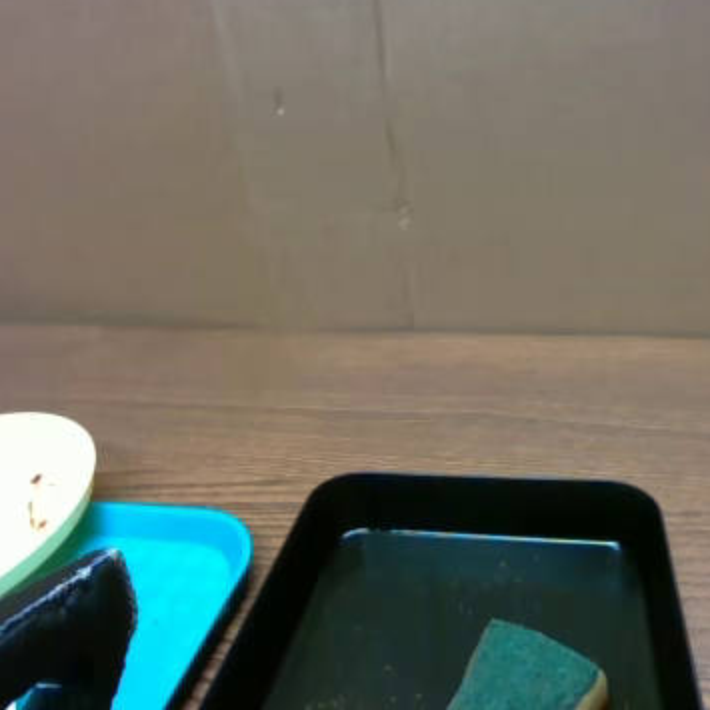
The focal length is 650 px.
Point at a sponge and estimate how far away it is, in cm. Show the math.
Location: (527, 677)
Opposite edges: (469, 665), (597, 665)
Apparent size = 597 − 469 = 128 px
Actual size ≈ 5.1 cm
Depth = focal length × actual size ÷ apparent size = 650 × 5.1 ÷ 128 = 25.9 cm
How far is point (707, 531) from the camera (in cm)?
36.9
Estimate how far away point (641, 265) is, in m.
0.572
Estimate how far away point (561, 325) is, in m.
0.617
